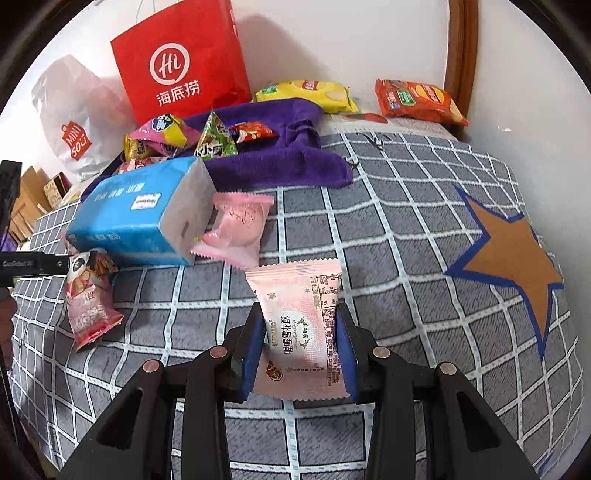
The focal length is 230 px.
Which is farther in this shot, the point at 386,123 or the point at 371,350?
the point at 386,123

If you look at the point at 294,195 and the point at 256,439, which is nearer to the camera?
the point at 256,439

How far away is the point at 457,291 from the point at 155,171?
261mm

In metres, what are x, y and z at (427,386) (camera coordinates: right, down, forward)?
(0.045, 0.048, 0.061)

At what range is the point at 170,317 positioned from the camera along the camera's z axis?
14.3 centimetres

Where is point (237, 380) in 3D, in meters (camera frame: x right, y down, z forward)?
(-0.021, 0.044, 0.067)

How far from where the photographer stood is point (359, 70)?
1.188ft

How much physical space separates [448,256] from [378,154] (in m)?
0.151

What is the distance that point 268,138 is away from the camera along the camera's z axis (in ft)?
0.858

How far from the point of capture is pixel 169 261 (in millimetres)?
165

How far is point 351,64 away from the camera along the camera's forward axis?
0.352m

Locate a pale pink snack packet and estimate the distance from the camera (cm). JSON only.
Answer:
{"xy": [299, 332], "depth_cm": 10.4}

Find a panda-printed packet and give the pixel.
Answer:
(88,295)

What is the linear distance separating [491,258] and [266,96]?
398 millimetres

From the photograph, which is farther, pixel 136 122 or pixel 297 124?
pixel 136 122

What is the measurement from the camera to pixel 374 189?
20.1 cm

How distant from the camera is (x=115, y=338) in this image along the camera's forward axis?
13.0 centimetres

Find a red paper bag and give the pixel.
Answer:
(181, 66)

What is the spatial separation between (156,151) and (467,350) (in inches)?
17.30

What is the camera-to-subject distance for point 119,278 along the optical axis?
0.167 meters
